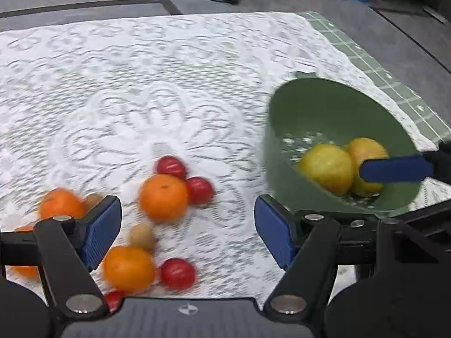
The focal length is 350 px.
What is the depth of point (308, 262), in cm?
7.5
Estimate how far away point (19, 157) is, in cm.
35.2
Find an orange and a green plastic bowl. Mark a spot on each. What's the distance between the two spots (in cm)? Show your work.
Orange: pixel (163, 194), depth ~ 31.1 cm
Green plastic bowl: pixel (311, 110), depth ~ 42.7 cm
Gap across the image ~ 19.8 cm
Depth gap = 42.7 - 31.1 = 11.6 cm
Total distance = sqrt(gap across the image**2 + depth gap**2) = sqrt(19.8**2 + 11.6**2) = 22.9 cm
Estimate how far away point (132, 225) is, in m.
0.321
